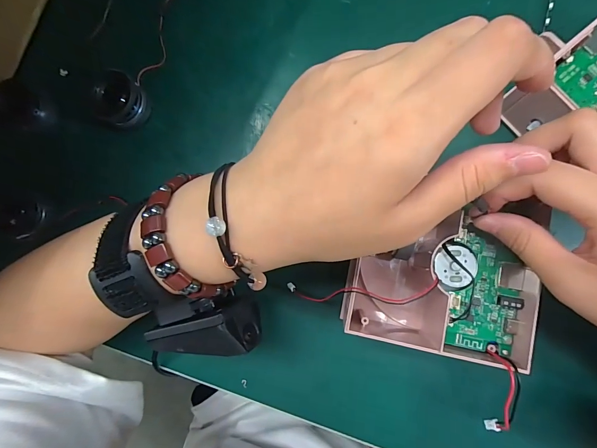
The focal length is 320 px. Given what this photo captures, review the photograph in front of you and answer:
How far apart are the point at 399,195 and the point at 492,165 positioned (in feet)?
0.116

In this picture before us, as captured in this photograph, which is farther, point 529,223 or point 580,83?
point 580,83

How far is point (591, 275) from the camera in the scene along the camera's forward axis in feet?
0.461

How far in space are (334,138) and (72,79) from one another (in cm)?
27.5

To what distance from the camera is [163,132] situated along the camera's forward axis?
10.13 inches

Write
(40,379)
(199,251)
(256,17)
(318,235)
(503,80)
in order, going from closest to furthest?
1. (503,80)
2. (318,235)
3. (199,251)
4. (40,379)
5. (256,17)

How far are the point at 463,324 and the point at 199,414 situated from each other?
0.305 m

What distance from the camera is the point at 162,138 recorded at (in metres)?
0.257

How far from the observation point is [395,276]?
222mm

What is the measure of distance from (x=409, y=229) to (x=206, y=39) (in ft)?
0.757

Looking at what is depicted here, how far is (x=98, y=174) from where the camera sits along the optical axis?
0.911 feet

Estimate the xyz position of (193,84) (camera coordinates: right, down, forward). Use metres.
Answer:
(-0.083, -0.111, 0.255)

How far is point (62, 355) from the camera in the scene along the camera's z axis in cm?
19.7

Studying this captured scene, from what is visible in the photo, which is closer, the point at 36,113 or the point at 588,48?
the point at 588,48

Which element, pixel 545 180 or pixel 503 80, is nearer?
pixel 503 80

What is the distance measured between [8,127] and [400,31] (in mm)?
325

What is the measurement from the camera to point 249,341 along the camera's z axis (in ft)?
0.581

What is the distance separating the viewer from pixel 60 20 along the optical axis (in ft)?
0.871

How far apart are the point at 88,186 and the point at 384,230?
0.261 meters

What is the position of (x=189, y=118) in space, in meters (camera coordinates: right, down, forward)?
(-0.087, -0.084, 0.255)

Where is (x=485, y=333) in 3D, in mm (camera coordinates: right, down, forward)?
(111, 65, 190)

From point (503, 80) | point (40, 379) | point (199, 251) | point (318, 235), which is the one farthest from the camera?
point (40, 379)

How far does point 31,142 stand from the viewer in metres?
0.261
